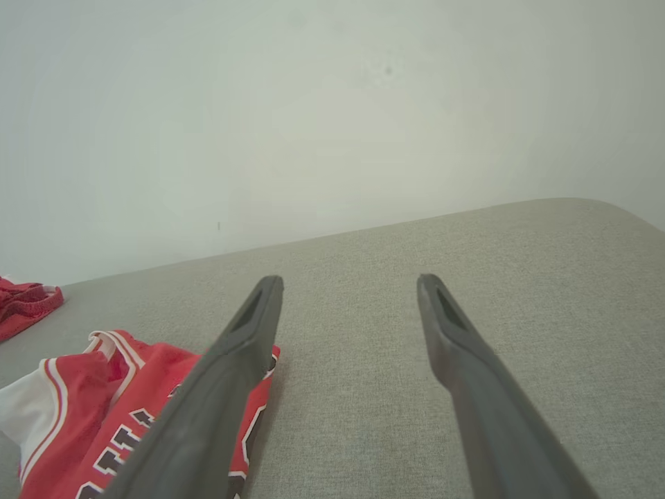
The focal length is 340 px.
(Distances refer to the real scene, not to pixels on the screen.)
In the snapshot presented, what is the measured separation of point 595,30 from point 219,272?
635 millimetres

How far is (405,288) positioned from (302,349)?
0.392ft

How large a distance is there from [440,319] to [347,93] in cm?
53.4

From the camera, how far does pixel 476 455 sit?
60mm

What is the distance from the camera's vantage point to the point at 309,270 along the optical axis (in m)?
0.421

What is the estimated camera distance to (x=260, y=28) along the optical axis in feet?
1.742

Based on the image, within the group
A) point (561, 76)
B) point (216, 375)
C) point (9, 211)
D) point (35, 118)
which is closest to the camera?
point (216, 375)

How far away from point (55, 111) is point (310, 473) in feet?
2.367

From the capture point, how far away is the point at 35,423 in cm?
24.6

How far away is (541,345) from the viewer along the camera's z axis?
0.791ft

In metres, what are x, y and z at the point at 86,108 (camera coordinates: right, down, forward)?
(-0.411, -0.235, 0.613)

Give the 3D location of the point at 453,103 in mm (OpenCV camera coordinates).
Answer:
(190, -228, 536)

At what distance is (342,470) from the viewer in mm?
205

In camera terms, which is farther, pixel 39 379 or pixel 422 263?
pixel 422 263

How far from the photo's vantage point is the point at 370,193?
614mm

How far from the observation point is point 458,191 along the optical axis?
59.0 cm

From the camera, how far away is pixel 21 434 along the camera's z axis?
246 mm

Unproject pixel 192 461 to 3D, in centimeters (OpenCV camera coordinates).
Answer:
(-2.4, 3.7, 5.8)

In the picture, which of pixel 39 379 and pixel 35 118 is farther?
pixel 35 118

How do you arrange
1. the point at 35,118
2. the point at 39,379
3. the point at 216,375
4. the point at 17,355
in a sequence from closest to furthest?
the point at 216,375 → the point at 39,379 → the point at 17,355 → the point at 35,118

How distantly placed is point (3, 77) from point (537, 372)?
0.875 m

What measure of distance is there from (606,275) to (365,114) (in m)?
0.412

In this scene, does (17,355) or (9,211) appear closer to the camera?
(17,355)
